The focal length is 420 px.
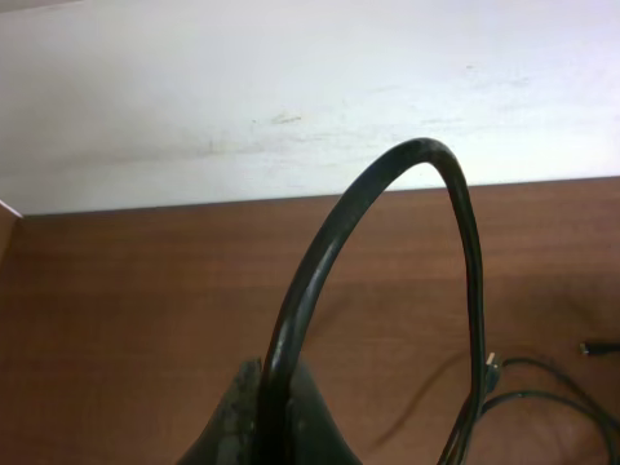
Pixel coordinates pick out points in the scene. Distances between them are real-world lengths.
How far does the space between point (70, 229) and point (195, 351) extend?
33.8 centimetres

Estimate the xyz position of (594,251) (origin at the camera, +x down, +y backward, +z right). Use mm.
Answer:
(26, -593, 386)

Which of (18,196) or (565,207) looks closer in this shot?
(565,207)

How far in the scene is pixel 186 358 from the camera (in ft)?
1.88

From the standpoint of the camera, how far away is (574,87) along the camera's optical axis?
49.8 centimetres

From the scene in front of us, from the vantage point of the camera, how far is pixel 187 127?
0.54m

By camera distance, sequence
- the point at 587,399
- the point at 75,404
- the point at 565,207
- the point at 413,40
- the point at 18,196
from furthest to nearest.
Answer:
the point at 18,196
the point at 565,207
the point at 75,404
the point at 587,399
the point at 413,40

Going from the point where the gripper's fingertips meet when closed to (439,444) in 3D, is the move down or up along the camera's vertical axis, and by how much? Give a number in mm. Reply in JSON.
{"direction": "down", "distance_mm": 213}

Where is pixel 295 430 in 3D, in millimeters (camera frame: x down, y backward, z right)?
(31, -64, -2)

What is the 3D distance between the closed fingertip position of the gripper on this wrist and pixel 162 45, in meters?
0.44

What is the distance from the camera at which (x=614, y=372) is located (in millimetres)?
516

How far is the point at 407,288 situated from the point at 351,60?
31.1cm

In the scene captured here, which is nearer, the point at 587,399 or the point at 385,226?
the point at 587,399

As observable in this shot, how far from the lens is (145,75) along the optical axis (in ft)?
1.55

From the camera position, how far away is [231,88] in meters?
0.49

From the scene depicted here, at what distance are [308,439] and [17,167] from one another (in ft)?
2.38

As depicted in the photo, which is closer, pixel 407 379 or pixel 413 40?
pixel 413 40

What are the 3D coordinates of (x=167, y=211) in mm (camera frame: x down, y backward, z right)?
(-36, -702, -244)

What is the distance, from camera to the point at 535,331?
1.799 feet

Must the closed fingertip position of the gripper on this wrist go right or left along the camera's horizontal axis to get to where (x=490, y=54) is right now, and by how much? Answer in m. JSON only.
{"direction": "right", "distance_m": 0.198}

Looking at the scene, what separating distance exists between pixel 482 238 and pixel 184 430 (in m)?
0.49

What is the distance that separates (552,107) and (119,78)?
1.699 ft

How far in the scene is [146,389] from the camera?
0.56m

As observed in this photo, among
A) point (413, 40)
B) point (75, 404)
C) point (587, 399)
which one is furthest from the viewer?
point (75, 404)

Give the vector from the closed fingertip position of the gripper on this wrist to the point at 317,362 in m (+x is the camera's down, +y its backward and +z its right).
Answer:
(0.137, -0.459, 0.016)

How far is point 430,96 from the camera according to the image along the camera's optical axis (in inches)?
19.88

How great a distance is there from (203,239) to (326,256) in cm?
60.5
